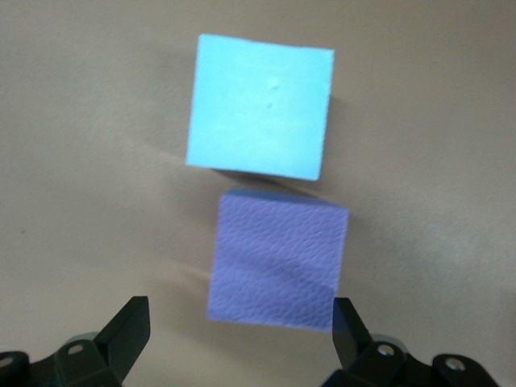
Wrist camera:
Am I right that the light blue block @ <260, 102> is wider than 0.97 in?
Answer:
yes
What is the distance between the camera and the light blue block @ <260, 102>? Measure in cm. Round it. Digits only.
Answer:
14
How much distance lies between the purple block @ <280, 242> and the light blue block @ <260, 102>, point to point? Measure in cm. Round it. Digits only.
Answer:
6
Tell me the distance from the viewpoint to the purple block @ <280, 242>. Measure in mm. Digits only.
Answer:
149
